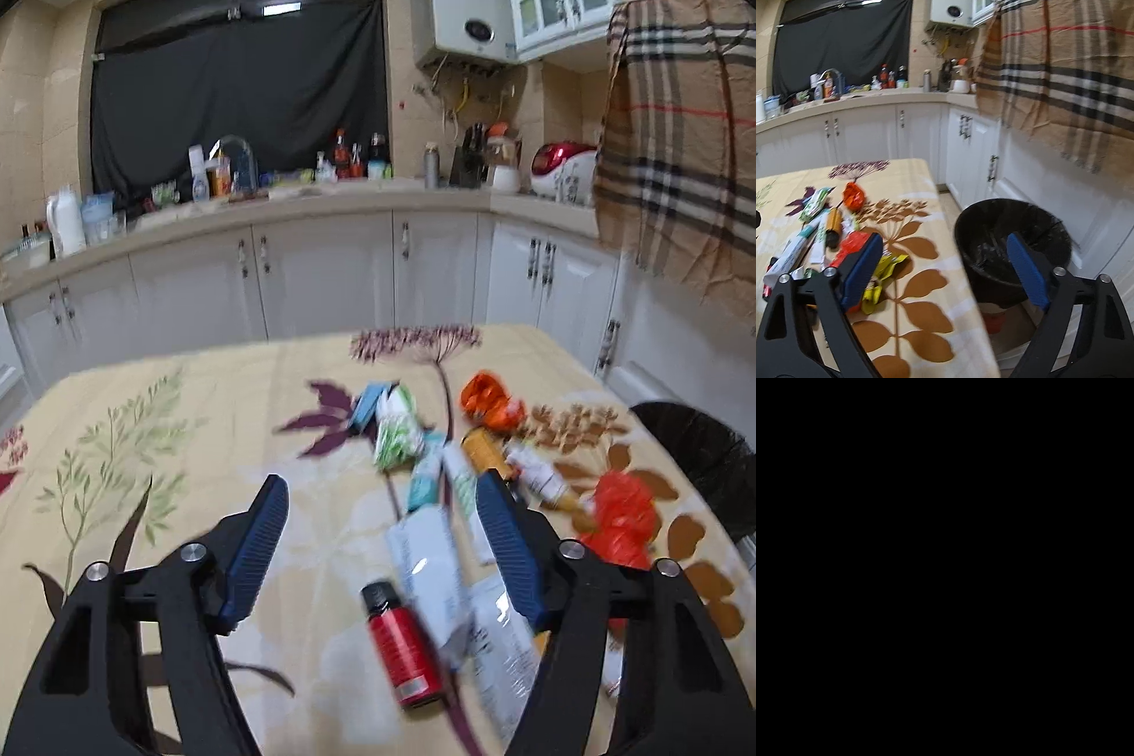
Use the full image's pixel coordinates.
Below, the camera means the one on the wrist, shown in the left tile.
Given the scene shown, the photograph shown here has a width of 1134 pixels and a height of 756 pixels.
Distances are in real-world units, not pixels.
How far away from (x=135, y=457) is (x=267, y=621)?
0.209 m

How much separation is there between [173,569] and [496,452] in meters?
0.224

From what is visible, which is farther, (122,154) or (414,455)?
(122,154)

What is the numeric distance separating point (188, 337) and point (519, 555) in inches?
49.29

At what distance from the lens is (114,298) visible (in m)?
0.966

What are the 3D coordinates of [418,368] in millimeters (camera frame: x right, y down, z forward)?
(44, -10, 390)

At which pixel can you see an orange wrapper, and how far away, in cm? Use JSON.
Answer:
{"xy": [487, 402], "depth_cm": 28.3}

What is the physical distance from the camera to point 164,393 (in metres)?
0.365

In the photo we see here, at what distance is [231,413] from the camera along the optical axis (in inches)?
12.98

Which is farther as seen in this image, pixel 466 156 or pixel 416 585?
pixel 466 156

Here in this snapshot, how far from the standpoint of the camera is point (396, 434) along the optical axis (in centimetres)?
26.1

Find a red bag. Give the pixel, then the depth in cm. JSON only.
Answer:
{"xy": [619, 519], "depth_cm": 15.5}

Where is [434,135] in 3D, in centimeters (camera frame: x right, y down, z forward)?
(25.9, -114.3, 138.4)

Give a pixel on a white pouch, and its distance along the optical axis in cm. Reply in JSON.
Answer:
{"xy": [430, 559], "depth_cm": 17.1}

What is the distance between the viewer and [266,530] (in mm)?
90

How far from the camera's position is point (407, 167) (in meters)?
1.459

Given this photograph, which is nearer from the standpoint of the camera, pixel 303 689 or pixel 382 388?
pixel 303 689

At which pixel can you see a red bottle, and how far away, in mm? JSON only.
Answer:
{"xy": [406, 639], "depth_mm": 133}

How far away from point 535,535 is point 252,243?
3.688 feet

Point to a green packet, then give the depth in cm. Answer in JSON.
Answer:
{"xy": [398, 434], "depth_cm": 26.1}

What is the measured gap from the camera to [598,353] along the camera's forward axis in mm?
735

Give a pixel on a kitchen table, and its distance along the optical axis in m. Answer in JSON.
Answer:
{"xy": [236, 407], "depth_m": 0.338}

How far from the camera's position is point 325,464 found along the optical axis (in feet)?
0.881
